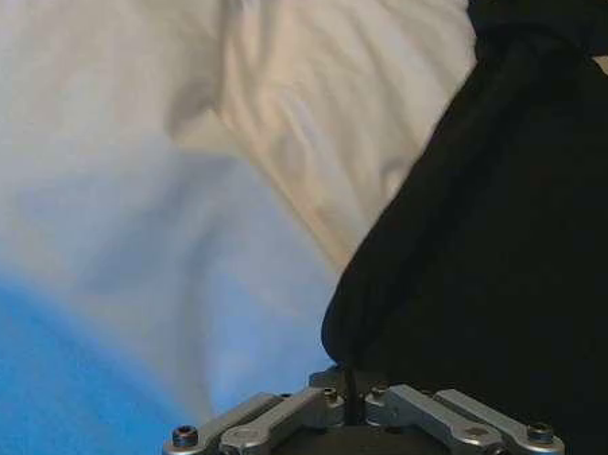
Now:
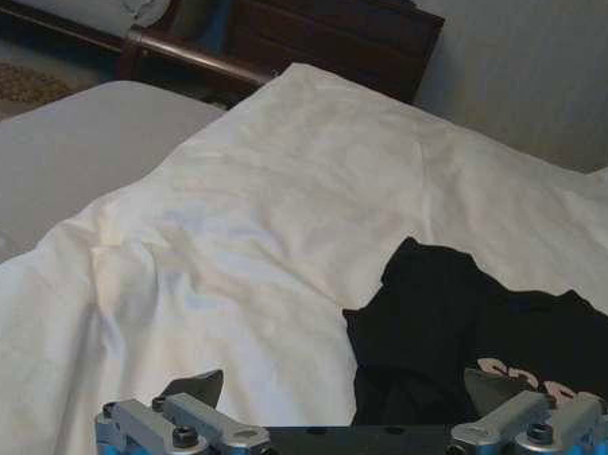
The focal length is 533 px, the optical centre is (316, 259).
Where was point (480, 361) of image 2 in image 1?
[597, 58]
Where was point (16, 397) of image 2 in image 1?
[183, 5]
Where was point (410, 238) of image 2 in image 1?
out of view
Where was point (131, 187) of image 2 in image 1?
out of view
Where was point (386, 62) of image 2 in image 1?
out of view
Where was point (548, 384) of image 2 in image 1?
out of view
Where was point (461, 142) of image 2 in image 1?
out of view
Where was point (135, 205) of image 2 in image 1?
out of view
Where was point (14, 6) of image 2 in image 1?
out of view
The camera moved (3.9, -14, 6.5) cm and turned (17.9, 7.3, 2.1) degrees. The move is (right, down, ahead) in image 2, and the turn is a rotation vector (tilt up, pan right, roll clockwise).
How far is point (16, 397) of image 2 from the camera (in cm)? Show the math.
In image 1: (183, 5)
Lens distortion: small
Without the rotation = (183, 5) rotated by (-17.9, -7.3, -2.1) degrees = (118, 188)
Parallax in y = 188 - 397 = -209 px
Pixels from centre = 188 - 259 = -71 px
Depth = (focal length × move down - pixels from centre × move ahead) / parallax = (533 × (-14) - (-71) × 6.5) / (-209) = (-7462 - (-461.5)) / (-209) = -7000.5 / (-209) = 33.5 cm
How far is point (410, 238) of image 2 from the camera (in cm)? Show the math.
In image 1: out of view, so can't triangulate
Estimated depth ≈ 66.1 cm
